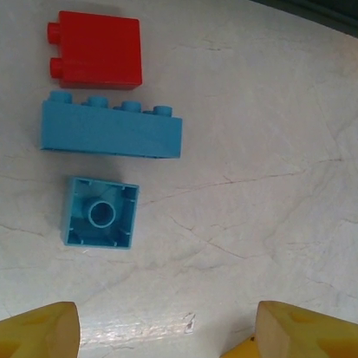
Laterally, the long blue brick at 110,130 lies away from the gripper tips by 0.024 metres to the left.
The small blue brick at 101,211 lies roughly 0.087 metres from the fingertips.
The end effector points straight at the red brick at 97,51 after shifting 0.032 metres to the left and 0.062 metres up.
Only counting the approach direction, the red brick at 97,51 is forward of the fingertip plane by 0.104 metres.
